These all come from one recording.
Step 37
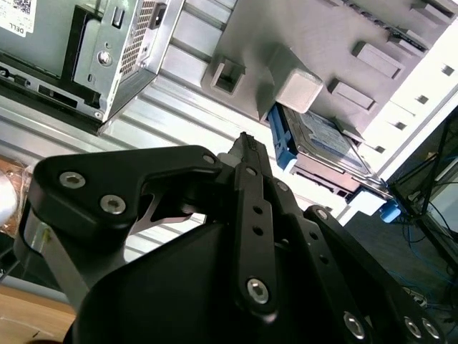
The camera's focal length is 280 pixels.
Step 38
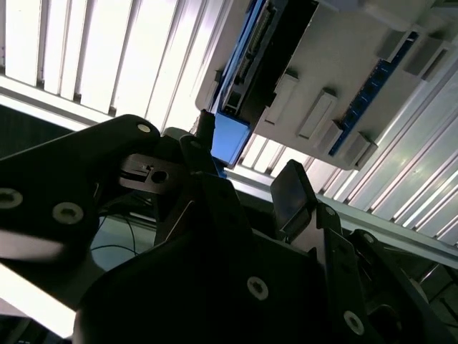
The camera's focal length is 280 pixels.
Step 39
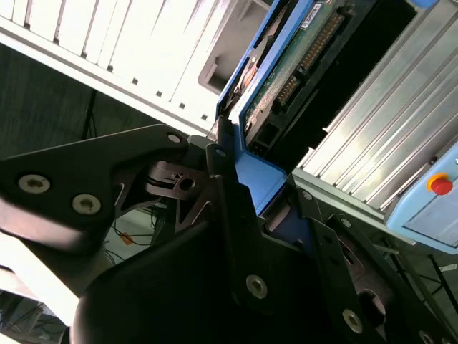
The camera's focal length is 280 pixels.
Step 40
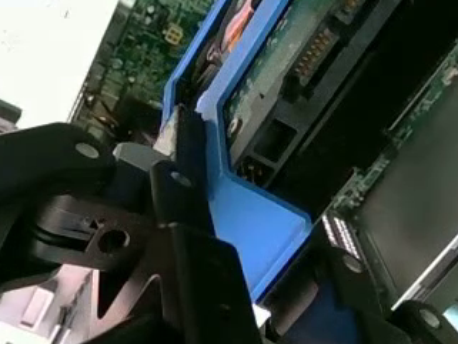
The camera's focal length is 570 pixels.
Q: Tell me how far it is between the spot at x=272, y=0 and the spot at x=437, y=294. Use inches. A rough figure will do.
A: Just about 10 inches.
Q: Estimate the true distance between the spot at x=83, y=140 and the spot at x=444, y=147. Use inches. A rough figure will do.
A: I'd say 14 inches.
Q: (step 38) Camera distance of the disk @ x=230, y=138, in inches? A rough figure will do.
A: The camera is 6 inches from the disk @ x=230, y=138.
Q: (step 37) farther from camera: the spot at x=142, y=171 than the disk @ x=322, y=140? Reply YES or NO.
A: NO
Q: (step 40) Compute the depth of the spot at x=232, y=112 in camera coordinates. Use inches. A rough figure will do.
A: Close to 6 inches.
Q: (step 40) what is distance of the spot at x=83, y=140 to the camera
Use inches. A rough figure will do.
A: Estimated at 4 inches.
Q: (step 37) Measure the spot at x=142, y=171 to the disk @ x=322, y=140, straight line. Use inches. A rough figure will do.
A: 9 inches
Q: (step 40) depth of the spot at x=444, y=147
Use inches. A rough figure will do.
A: Roughly 16 inches.
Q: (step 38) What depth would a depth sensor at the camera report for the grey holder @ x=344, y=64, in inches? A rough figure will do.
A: Around 11 inches.
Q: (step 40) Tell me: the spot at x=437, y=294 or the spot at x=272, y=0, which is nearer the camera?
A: The spot at x=272, y=0, it seems.
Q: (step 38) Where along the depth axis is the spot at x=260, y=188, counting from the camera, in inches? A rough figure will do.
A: Somewhere near 15 inches.
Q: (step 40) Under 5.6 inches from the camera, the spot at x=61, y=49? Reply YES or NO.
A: NO
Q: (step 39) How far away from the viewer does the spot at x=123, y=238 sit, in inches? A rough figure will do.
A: Maybe 61 inches.
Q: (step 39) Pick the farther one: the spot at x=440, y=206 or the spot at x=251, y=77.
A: The spot at x=440, y=206 is further away.
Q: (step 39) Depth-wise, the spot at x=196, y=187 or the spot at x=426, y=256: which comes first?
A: The spot at x=196, y=187 sits closer.
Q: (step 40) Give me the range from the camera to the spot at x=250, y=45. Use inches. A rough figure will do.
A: Roughly 6 inches.
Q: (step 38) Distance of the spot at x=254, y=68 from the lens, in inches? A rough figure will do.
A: Close to 6 inches.
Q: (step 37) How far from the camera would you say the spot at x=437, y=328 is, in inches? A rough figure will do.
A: 3 inches, roughly.
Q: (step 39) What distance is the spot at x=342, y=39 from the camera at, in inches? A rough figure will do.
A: Around 4 inches.
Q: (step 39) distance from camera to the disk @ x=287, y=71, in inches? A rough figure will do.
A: Looks like 5 inches.
